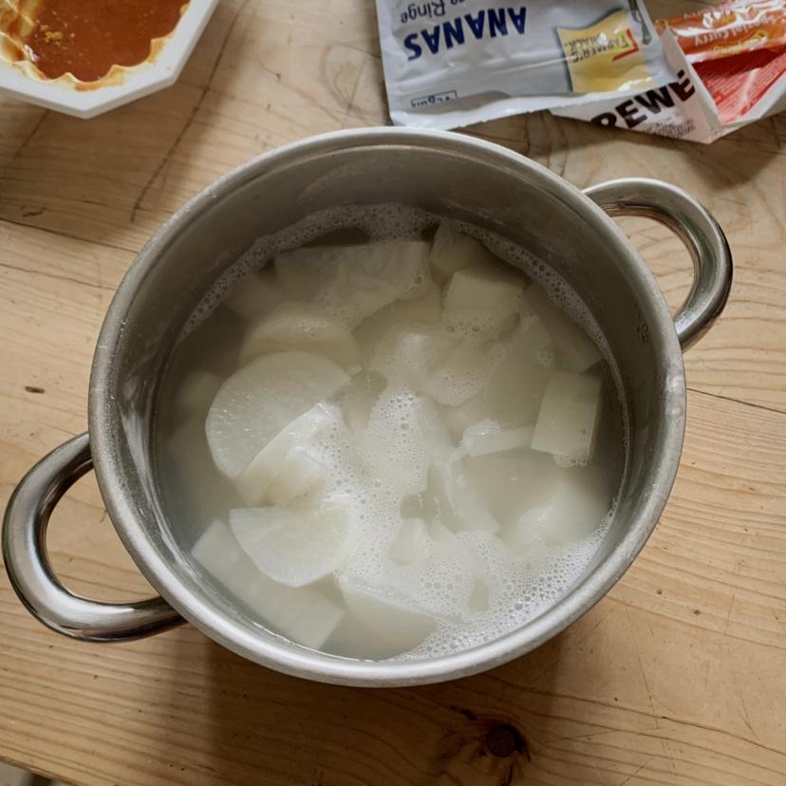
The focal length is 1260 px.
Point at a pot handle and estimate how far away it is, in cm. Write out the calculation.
Pixel: (690, 234)
Edges: (635, 177), (720, 310)
Apparent size = √((720 − 635)² + (310 − 177)²) = 158 px
True size ≈ 5.9 cm
Depth = focal length × true size ÷ apparent size = 1260 × 5.9 ÷ 158 = 47.1 cm
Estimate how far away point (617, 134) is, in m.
0.60
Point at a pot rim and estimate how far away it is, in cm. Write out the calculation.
Pixel: (316, 659)
Edges: (98, 464), (682, 402)
Apparent size = √((682 − 98)² + (464 − 402)²) = 587 px
True size ≈ 20.2 cm
Depth = focal length × true size ÷ apparent size = 1260 × 20.2 ÷ 587 = 43.4 cm
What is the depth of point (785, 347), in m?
0.56
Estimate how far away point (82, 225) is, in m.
0.59
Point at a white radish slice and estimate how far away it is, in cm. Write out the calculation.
Pixel: (355, 275)
Edges: (279, 279), (427, 271)
Apparent size = √((427 − 279)² + (279 − 271)²) = 148 px
True size ≈ 6.4 cm
Depth = focal length × true size ÷ apparent size = 1260 × 6.4 ÷ 148 = 54.5 cm
